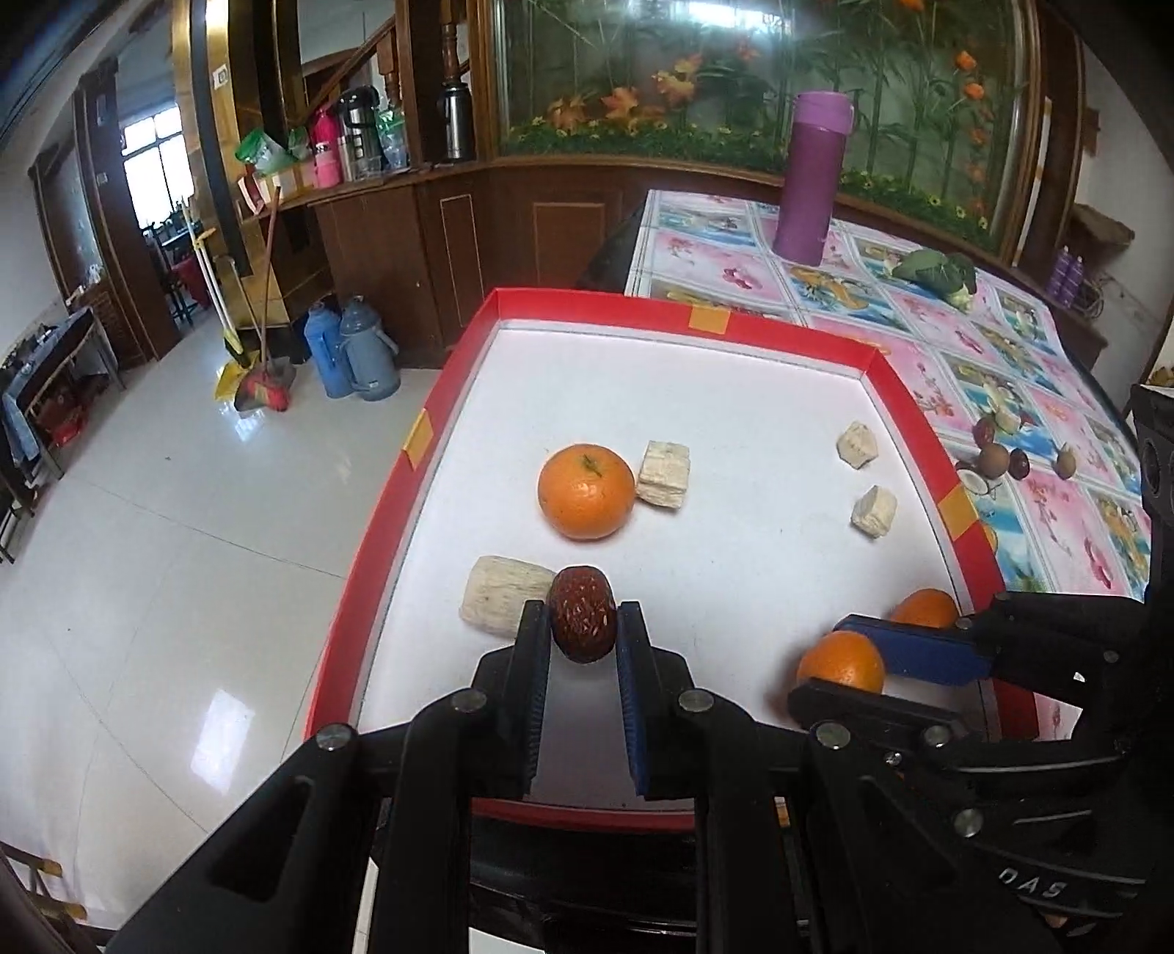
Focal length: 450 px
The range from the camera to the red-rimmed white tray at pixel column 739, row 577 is 6 inches.
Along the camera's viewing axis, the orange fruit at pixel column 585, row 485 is 6 inches out.
